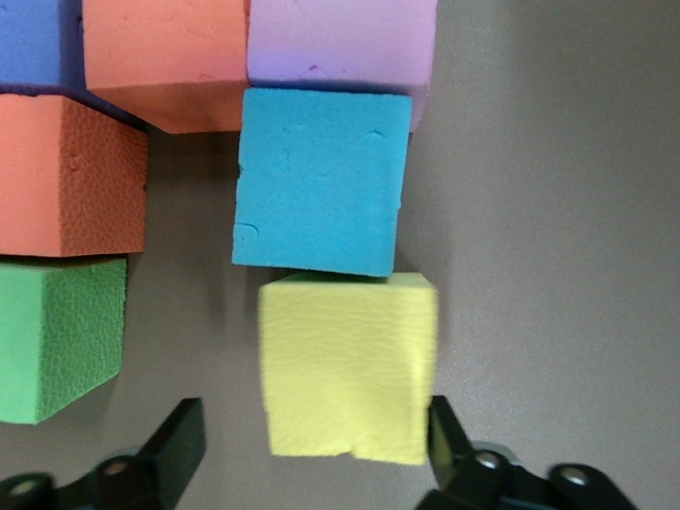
**A scanner reads this picture one horizontal line at a time, beginning with the top line. Which of the yellow block at (347, 342) or the pink block at (166, 58) does it reach first?**
the pink block

**Suppose the light blue foam cube at (322, 156) gets carried past the pink block at (166, 58) to its far side. Would it go right or left across the image?**
left

**If the photo were rotated 180 degrees, would the pink block at (166, 58) be to the left or right of the light blue foam cube at (322, 156)?**
right

